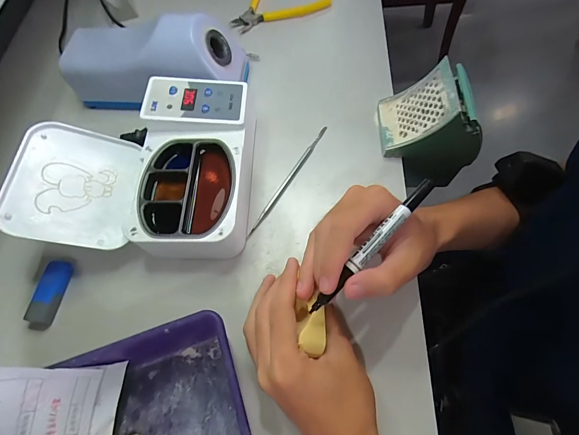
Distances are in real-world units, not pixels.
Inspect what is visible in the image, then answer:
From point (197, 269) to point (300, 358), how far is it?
157 millimetres

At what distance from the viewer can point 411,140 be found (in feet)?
1.165

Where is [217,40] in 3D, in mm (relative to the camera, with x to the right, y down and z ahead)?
(-87, -213, 385)

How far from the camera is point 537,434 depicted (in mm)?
271

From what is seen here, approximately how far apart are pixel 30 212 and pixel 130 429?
21.5 centimetres

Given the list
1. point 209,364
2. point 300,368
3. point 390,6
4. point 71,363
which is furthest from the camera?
point 390,6

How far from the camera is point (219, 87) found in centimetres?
35.8

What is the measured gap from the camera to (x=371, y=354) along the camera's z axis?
0.290m

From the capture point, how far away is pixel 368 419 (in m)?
0.230

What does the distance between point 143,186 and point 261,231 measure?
12.6 centimetres

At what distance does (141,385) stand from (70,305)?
0.120 meters

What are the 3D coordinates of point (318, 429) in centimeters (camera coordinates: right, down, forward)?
(2.0, 14.8, 22.4)

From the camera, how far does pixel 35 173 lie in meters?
0.312

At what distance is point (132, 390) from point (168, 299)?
3.31 inches

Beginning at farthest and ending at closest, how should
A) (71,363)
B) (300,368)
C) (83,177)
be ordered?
(83,177) > (71,363) > (300,368)

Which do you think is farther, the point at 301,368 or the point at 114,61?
the point at 114,61

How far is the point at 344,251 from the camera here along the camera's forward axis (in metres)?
0.227

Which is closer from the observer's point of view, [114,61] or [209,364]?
[209,364]

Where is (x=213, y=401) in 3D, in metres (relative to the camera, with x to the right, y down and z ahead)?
(-0.066, 0.161, 0.281)

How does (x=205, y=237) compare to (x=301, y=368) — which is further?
(x=205, y=237)

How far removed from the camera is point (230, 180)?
12.87 inches

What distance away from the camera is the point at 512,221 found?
0.332 metres

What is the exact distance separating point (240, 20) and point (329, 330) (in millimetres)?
475
